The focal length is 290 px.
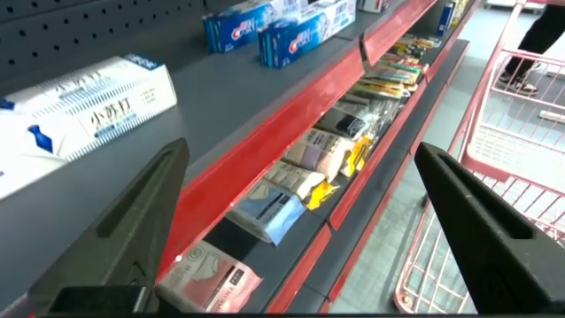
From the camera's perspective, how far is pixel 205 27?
379 millimetres

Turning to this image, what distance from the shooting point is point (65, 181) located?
0.219 metres

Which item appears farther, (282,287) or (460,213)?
(282,287)

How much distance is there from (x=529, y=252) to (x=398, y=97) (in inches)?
43.03

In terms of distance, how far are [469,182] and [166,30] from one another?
19.82 inches

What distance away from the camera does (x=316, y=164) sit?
2.556 feet

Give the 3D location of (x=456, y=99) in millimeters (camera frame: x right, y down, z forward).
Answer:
(1203, -411, 2018)

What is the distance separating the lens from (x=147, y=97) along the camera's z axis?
263 mm

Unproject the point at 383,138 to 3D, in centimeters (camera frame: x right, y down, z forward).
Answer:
(31.4, -6.4, 91.5)

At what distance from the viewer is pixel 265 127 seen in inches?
10.49

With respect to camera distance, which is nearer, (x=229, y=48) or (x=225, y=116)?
(x=225, y=116)

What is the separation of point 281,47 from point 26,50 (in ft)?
1.025

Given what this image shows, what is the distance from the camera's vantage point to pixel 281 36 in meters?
0.327

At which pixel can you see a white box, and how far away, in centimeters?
[88, 100], 22.7 centimeters

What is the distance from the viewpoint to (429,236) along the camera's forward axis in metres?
1.242

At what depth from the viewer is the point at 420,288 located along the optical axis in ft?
3.528

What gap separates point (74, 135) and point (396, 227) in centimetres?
128.5

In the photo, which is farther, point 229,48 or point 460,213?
point 229,48
